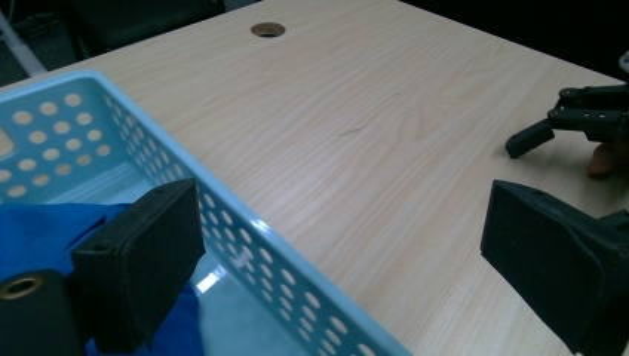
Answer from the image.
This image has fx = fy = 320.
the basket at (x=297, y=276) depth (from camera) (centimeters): 14
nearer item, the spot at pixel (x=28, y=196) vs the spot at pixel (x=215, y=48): spot at pixel (x=28, y=196)
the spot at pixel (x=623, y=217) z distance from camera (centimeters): 22
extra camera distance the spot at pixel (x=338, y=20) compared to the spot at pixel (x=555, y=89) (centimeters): 10
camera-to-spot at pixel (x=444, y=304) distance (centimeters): 21
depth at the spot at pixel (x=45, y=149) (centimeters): 23
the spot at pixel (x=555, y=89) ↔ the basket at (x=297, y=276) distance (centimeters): 43
